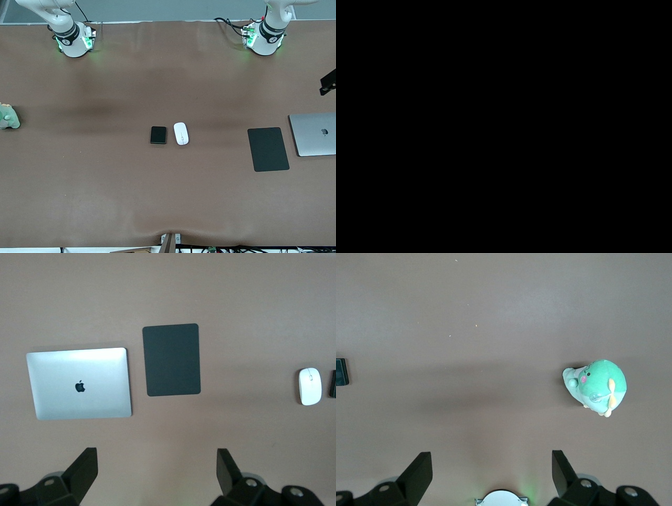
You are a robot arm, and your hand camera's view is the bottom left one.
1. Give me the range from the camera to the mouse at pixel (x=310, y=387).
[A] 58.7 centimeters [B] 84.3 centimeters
[A]
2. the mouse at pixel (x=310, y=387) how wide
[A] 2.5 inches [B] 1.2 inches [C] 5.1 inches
[A]
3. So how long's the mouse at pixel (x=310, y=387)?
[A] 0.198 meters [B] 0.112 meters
[B]
